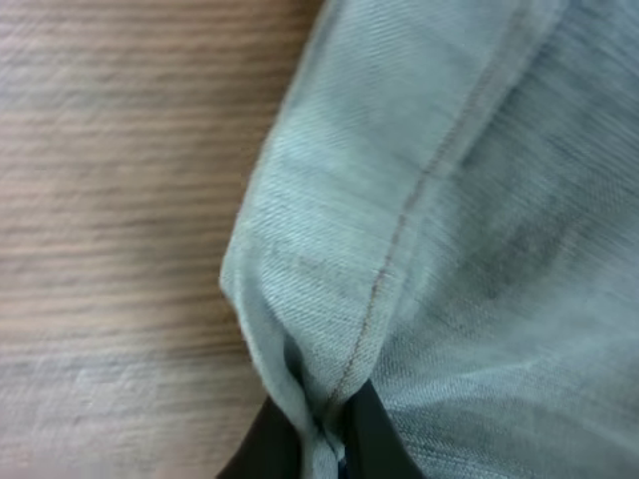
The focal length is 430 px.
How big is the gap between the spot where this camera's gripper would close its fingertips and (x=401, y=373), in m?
0.02

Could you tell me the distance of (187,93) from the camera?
78 millimetres

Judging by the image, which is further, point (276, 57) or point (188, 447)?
point (188, 447)

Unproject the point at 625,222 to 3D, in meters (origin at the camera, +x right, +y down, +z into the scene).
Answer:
(0.070, -0.004, 0.098)

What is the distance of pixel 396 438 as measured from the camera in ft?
0.21

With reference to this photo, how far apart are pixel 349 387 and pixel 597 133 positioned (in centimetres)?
7.5

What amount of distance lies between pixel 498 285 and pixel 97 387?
9.2cm

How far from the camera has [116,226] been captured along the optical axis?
8.4cm

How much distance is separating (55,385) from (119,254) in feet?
0.11

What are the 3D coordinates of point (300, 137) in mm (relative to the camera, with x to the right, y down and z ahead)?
(-4, -19, 81)

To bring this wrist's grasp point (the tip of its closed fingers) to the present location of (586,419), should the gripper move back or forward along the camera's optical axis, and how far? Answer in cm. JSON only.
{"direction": "forward", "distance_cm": 2.0}

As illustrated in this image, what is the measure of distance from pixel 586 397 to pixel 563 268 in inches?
1.61

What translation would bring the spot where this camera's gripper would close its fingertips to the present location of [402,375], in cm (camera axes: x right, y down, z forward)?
(1.9, -0.2, 0.6)

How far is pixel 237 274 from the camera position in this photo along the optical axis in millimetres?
86

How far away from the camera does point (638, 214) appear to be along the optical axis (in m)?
0.10

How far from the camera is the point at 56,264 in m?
0.09

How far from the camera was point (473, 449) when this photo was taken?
0.11m

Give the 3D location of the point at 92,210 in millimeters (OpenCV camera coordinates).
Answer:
(-43, -5, 83)

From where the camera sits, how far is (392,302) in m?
0.09

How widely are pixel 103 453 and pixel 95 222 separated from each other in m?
0.06

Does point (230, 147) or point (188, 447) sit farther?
point (188, 447)

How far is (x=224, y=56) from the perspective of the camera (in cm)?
7.7

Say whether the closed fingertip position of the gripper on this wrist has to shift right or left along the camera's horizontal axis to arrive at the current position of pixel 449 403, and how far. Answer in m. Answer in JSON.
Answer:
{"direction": "right", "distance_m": 0.032}

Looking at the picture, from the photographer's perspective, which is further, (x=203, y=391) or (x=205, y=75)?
(x=203, y=391)

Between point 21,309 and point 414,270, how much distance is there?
0.265 feet
